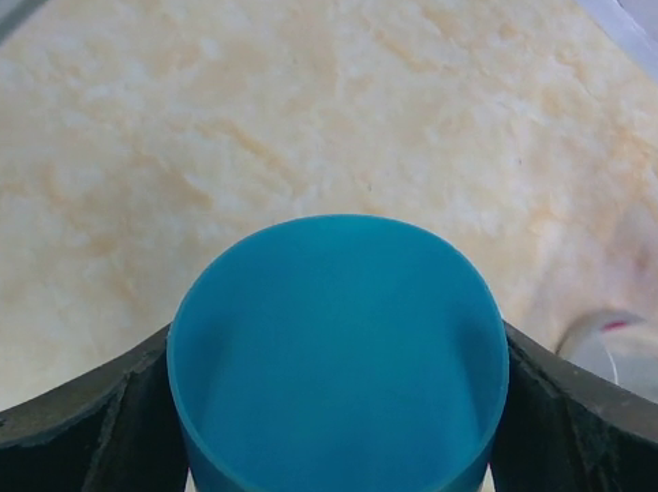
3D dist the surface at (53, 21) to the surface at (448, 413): 32.4 cm
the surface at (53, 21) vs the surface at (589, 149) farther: The surface at (589, 149)
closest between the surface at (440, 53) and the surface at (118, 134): The surface at (118, 134)
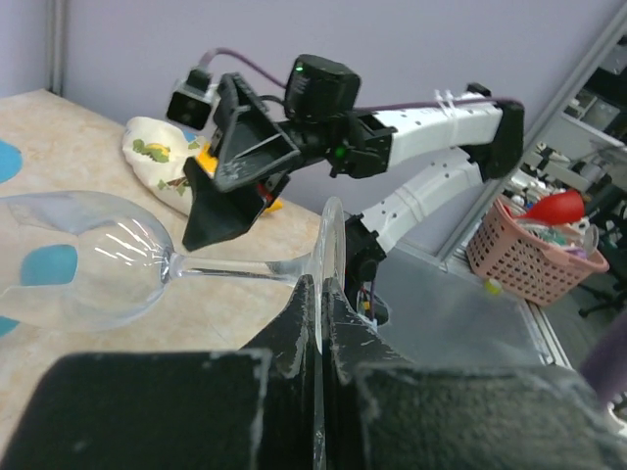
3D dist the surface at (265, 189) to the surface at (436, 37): 57.2 cm
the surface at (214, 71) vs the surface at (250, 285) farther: The surface at (214, 71)
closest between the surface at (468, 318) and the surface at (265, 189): The surface at (265, 189)
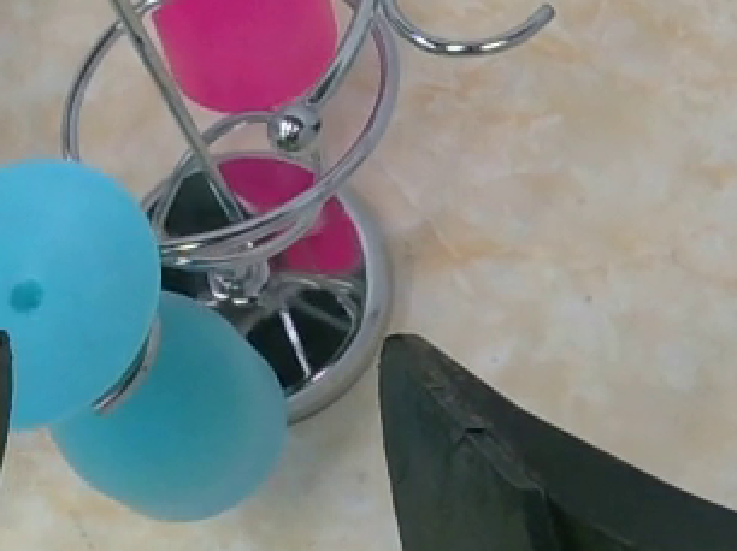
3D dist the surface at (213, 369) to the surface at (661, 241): 26.0 cm
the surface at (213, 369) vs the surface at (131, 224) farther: The surface at (213, 369)
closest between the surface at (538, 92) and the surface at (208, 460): The surface at (208, 460)
